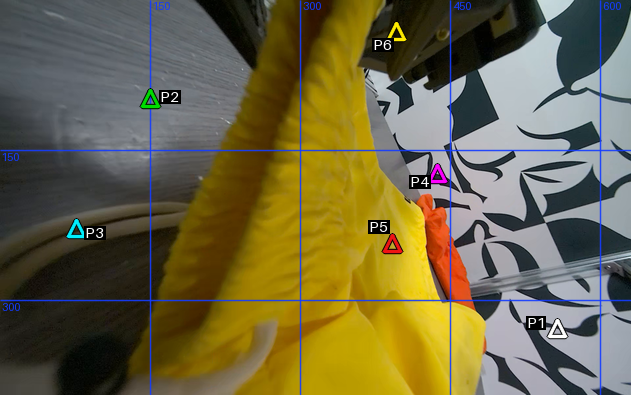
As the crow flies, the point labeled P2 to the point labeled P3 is 6.7 centimetres.
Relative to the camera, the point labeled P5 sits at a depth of 25.9 centimetres.
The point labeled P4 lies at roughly 77.7 centimetres from the camera.
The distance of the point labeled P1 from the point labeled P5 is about 61.8 centimetres.
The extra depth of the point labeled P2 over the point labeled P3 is 3.7 centimetres.
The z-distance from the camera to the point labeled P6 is 7.9 centimetres.
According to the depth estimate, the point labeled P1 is 54.4 centimetres from the camera.
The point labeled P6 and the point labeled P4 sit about 78.3 centimetres from each other.
